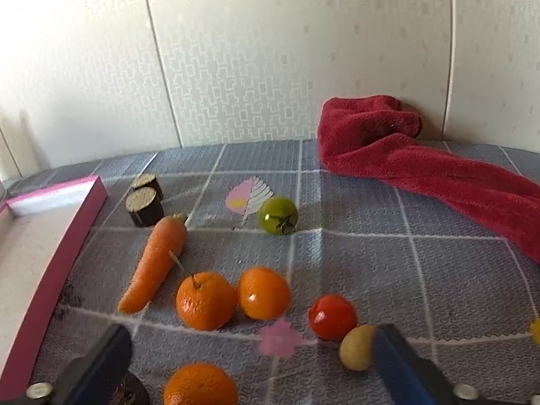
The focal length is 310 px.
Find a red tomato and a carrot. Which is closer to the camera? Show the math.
Red tomato: pixel (331, 317), depth ≈ 17.4 cm
Carrot: pixel (170, 233), depth ≈ 24.8 cm
Comparison: 17.4 < 24.8
Answer: red tomato
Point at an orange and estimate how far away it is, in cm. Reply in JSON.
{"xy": [200, 396], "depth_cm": 13.5}
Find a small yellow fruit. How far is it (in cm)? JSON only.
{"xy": [357, 347], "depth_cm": 15.7}
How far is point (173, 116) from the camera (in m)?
0.415
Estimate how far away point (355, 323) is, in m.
0.175
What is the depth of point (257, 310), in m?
0.190
